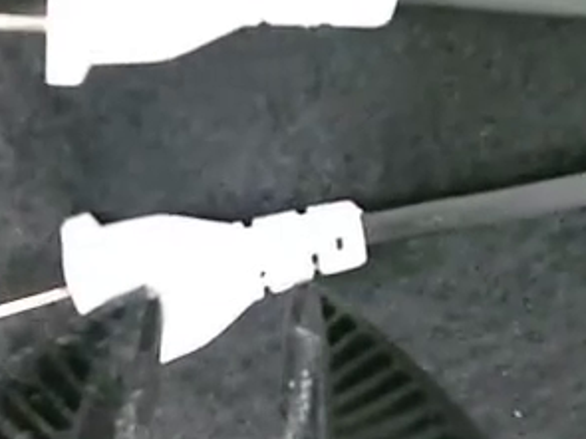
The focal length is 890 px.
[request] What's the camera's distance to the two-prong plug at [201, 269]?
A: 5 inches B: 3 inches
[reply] A: 5 inches
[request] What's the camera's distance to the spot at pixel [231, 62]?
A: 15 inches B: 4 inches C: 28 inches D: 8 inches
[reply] B: 4 inches
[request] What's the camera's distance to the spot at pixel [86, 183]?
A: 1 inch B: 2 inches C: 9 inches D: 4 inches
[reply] D: 4 inches
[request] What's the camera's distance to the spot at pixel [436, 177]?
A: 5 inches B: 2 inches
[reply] A: 5 inches
